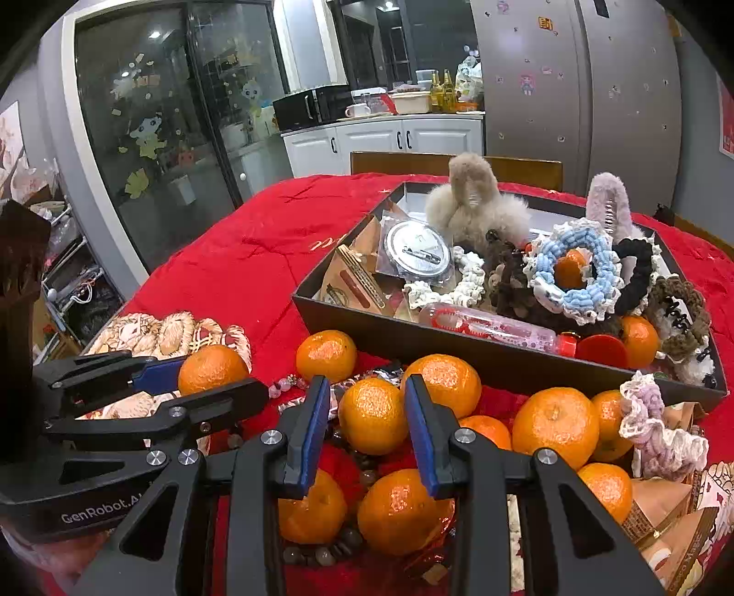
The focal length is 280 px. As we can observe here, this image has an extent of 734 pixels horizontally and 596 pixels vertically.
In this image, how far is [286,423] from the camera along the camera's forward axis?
92 millimetres

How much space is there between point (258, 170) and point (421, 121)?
117.4 cm

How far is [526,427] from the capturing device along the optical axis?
0.099 m

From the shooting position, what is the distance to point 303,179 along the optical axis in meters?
0.520

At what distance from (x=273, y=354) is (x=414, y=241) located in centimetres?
13.5

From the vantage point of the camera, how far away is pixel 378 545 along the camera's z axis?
0.085 meters

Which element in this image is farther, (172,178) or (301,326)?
(172,178)

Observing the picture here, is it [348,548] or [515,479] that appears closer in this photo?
[515,479]

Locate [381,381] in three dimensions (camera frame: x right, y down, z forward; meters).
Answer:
(0.007, 0.033, 0.131)

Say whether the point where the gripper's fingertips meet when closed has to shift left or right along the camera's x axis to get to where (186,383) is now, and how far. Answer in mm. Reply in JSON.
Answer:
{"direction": "left", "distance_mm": 87}

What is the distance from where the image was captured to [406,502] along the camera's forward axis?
0.089 meters

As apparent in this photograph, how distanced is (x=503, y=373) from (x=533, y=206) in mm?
210

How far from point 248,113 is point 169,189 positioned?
0.792 meters

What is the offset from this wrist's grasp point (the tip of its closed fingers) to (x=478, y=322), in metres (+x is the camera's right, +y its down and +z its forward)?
(0.060, -0.030, 0.017)

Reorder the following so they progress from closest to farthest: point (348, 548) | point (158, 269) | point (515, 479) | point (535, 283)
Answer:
1. point (515, 479)
2. point (348, 548)
3. point (535, 283)
4. point (158, 269)

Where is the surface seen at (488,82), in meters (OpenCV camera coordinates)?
(0.456, -0.853, 0.716)

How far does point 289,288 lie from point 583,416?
0.239m

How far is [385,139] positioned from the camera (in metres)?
1.427

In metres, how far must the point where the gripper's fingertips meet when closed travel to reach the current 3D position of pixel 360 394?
0.006

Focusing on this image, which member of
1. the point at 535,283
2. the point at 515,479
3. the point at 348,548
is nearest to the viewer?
the point at 515,479

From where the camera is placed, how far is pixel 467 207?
0.215 meters

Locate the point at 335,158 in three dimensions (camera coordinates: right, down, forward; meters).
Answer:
(-0.202, -0.990, 1.639)

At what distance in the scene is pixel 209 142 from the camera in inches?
50.81

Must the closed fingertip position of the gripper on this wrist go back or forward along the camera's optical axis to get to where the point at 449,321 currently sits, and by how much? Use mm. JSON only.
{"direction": "forward", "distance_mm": 25}

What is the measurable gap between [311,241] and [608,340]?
0.289m

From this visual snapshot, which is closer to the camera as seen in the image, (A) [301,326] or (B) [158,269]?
(A) [301,326]

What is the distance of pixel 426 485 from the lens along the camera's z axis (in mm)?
72
